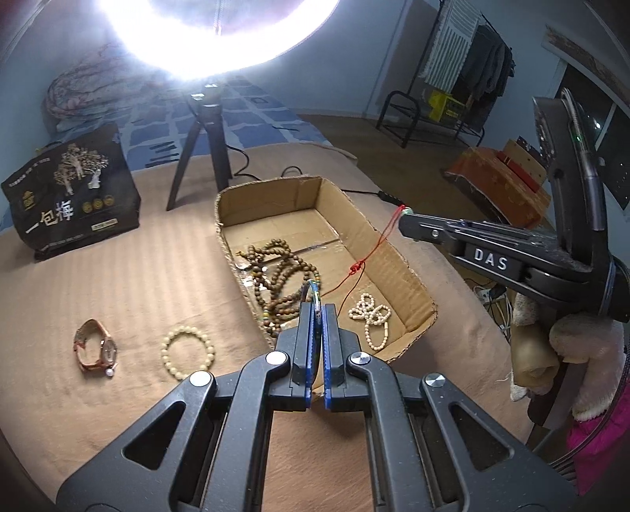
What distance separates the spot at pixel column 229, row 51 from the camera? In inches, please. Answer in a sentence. The spot at pixel column 229, row 51 is at a depth of 7.4 inches.
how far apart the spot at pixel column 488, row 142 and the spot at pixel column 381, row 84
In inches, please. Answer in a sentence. Between the spot at pixel column 488, row 142 and the spot at pixel column 381, row 84, the distance is 62.8 inches.
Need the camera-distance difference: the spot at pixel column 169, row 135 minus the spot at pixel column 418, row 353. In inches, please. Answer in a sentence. Along the viewing axis, the spot at pixel column 169, row 135 lies beyond the spot at pixel column 418, row 353 by 9.6 inches.
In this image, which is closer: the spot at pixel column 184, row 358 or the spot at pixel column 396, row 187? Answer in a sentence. Comparing the spot at pixel column 184, row 358 with the spot at pixel column 396, row 187, the nearer to the camera is the spot at pixel column 184, row 358.
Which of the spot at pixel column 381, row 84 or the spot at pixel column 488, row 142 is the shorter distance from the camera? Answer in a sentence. Looking at the spot at pixel column 381, row 84 and the spot at pixel column 488, row 142, what sits nearer the lens is the spot at pixel column 381, row 84.
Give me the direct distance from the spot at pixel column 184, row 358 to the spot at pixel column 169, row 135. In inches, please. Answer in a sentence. The straight-line distance between the spot at pixel column 184, row 358 and the spot at pixel column 169, row 135 is 22.7 inches.
